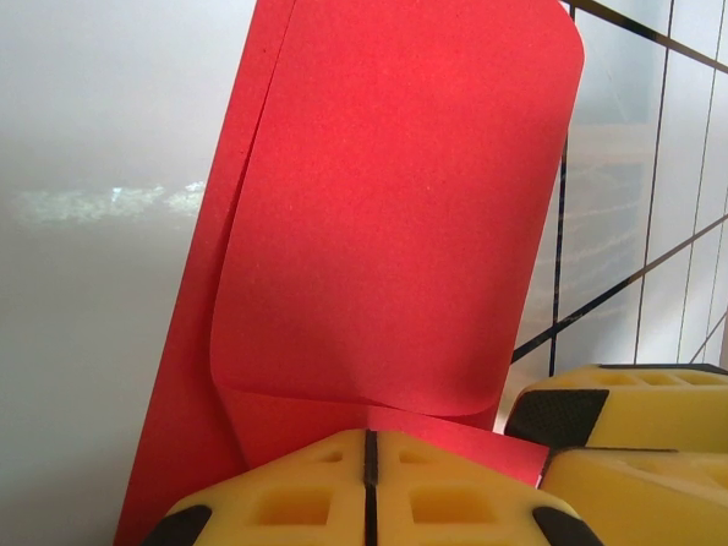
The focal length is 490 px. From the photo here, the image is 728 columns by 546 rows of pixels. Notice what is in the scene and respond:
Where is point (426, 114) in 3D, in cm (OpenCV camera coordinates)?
(1.2, -3.2, 9.6)

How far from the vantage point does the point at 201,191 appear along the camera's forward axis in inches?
2.63

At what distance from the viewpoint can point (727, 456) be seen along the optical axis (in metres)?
0.086

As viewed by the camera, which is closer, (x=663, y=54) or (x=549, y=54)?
(x=549, y=54)

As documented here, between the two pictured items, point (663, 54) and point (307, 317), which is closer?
point (307, 317)

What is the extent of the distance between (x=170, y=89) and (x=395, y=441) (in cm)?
6.5

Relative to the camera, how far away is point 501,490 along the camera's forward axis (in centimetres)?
6.7

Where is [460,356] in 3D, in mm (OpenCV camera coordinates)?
(24, 21, 118)

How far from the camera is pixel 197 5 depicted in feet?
0.205

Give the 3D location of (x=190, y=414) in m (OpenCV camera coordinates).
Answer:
(-0.025, 0.021, 0.070)

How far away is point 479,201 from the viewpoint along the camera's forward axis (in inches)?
4.51

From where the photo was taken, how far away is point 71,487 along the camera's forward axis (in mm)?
60

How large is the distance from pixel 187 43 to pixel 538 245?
0.108m

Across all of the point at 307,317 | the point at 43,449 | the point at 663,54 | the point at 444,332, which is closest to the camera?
the point at 43,449

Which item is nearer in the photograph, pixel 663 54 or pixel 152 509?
pixel 152 509

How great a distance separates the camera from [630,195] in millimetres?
198

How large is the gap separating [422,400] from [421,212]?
1.67 inches

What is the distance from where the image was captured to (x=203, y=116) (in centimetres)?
6.5

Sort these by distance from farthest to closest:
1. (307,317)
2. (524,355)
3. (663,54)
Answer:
(663,54)
(524,355)
(307,317)

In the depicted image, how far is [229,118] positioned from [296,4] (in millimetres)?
21

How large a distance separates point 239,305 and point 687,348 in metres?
0.363

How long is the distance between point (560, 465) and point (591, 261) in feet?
0.352

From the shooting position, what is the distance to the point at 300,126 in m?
0.076
